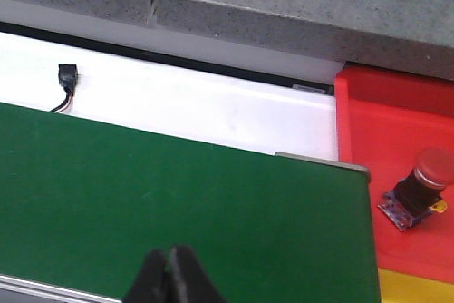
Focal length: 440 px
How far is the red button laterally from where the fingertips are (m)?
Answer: 0.216 right
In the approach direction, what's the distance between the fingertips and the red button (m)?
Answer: 0.246
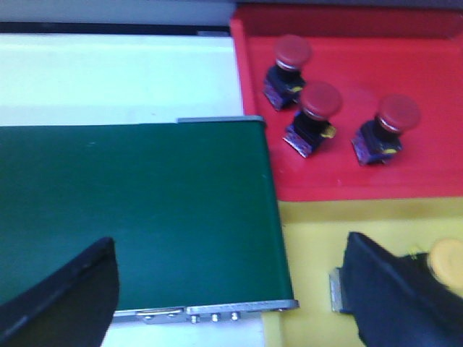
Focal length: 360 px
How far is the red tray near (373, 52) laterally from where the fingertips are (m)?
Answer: 0.179 right
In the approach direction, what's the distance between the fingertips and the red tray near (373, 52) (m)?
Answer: 0.385
